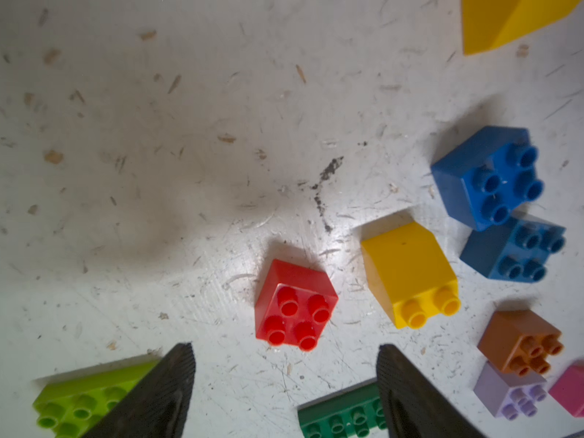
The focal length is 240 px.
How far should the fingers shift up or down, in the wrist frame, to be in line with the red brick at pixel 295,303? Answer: up 0.9 centimeters
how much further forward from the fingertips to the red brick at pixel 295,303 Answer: around 1.8 centimeters
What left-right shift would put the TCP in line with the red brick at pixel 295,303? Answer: right 0.4 centimeters
